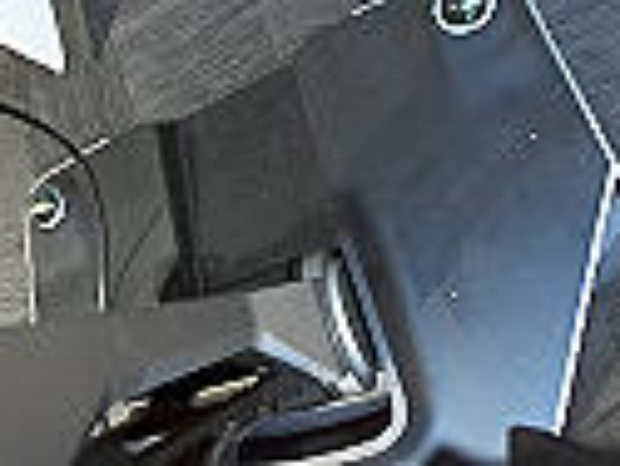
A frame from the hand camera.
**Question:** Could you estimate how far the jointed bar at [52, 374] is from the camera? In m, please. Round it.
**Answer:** Roughly 0.13 meters.

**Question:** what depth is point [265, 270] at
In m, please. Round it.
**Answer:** Maybe 0.47 meters.

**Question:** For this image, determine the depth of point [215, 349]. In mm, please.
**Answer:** 213 millimeters.

